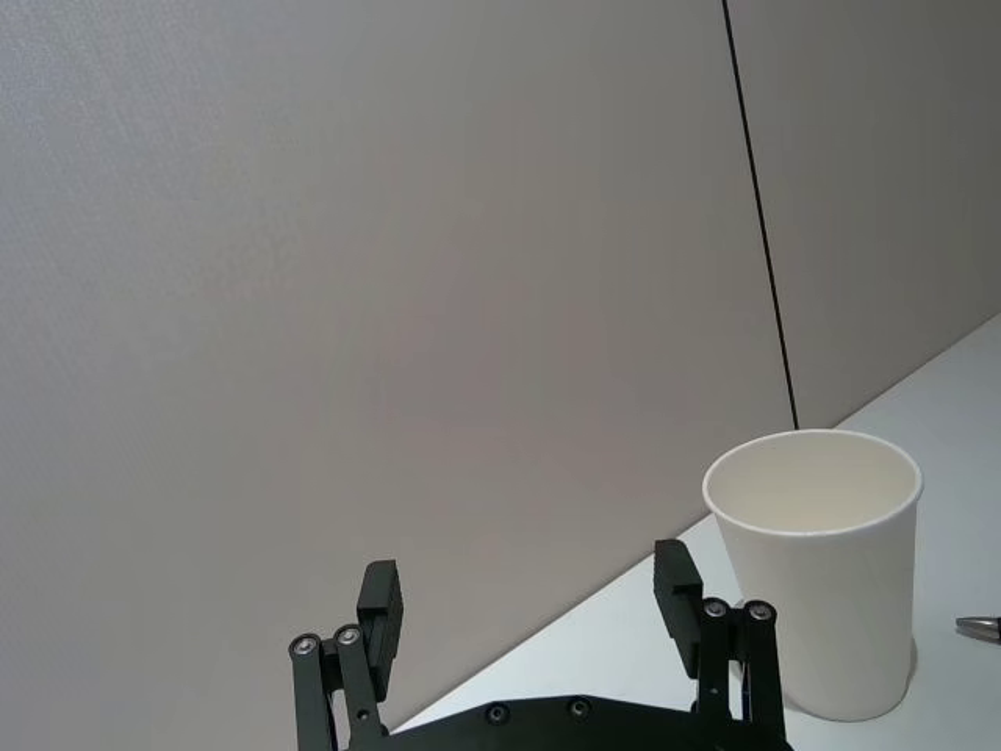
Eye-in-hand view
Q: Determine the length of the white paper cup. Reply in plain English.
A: Roughly 13 centimeters.
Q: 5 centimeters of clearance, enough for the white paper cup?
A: No
